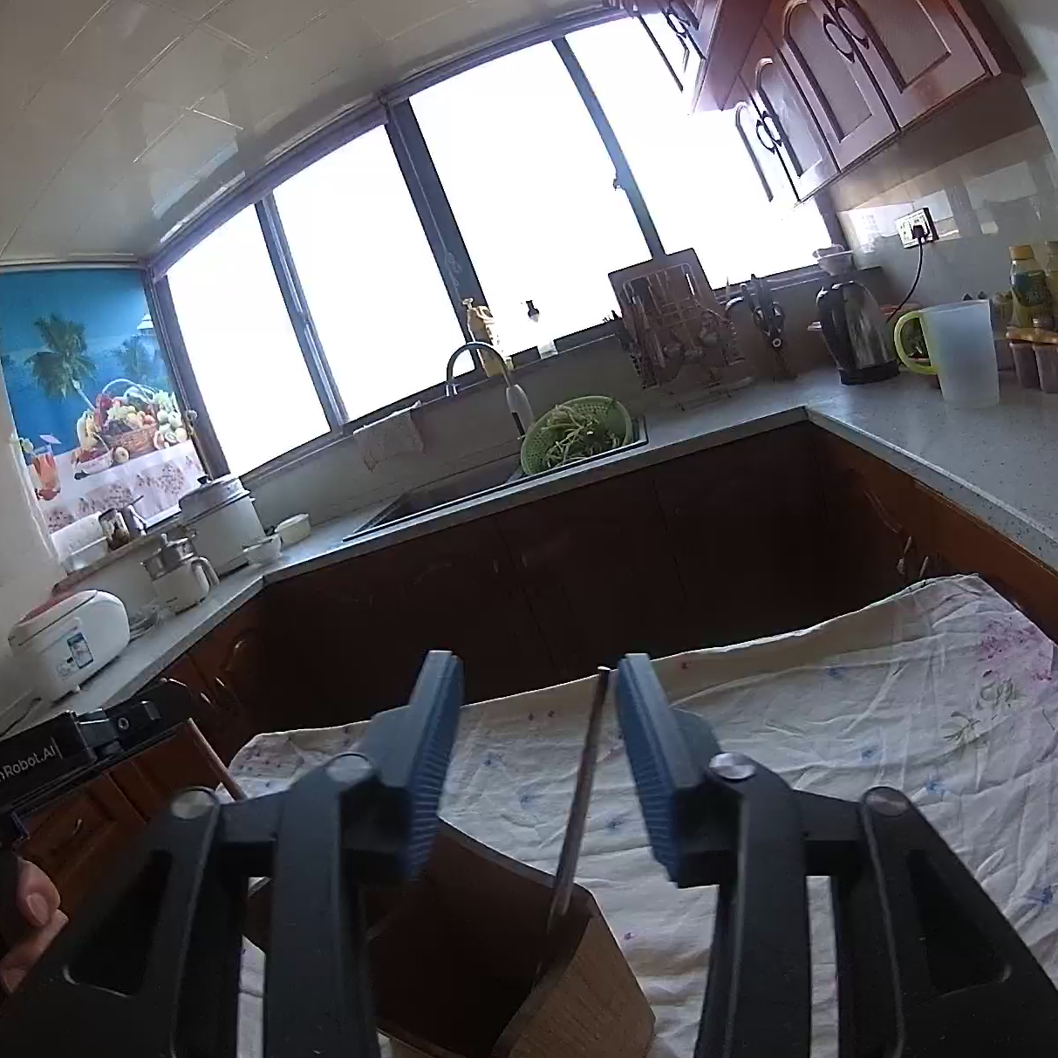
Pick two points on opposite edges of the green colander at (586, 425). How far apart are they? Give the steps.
Real size ≈ 30.2 cm
Endpoints: (522, 448), (628, 411)
Apparent size = √((628 - 522)² + (448 - 411)²) = 112 px
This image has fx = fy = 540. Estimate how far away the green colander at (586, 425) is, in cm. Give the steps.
Distance from the camera = focal length · real size / apparent size = 540 · 30.2 / 112 = 145.6 cm
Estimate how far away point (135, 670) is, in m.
0.93
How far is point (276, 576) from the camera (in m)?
1.35
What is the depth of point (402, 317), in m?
1.84
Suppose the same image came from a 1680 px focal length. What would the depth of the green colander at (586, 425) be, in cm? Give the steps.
Distance from the camera = focal length · real size / apparent size = 1680 · 30.2 / 112 = 453.0 cm
